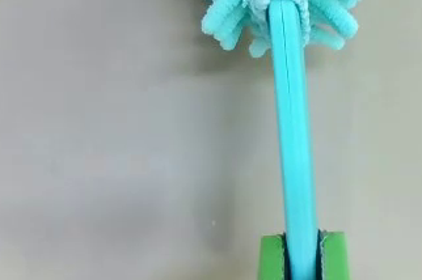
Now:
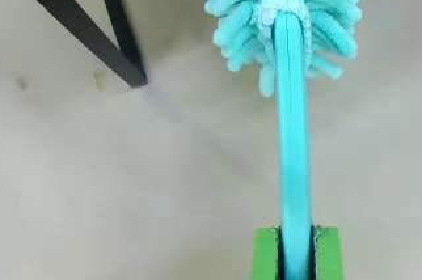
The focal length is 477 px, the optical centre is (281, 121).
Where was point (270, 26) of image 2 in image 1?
moved
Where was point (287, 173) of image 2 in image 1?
moved
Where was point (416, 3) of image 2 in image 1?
out of view
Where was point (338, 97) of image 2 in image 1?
out of view
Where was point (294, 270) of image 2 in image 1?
moved
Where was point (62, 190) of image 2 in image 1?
out of view
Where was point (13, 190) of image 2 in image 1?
out of view
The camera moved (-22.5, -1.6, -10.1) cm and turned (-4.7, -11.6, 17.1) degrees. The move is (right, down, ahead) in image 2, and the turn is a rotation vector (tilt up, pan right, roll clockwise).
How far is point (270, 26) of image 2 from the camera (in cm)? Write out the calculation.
Same point in image 1: it moved, so can't triangulate
Depth by eye ~ 16.6 cm
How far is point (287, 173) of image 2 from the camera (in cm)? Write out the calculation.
Same point in image 1: it moved, so can't triangulate
Depth by eye ~ 14.2 cm
